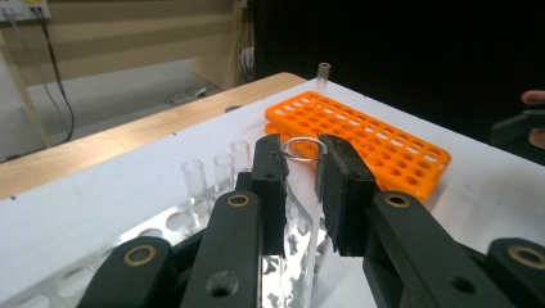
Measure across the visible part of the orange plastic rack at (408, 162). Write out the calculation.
Physical size ≈ 24.3 cm
Edge pixels: (274, 105), (437, 180)
Apparent size = √((437 - 274)² + (180 - 105)²) = 179 px
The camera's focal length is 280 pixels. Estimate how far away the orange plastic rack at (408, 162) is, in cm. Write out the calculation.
Distance = focal length × physical size / apparent size = 280 × 24.3 / 179 = 38.0 cm
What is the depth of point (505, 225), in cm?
34.5
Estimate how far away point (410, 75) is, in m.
1.08
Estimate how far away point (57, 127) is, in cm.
137.2
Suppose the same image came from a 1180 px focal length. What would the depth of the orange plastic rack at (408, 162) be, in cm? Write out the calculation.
Distance = focal length × physical size / apparent size = 1180 × 24.3 / 179 = 160.2 cm
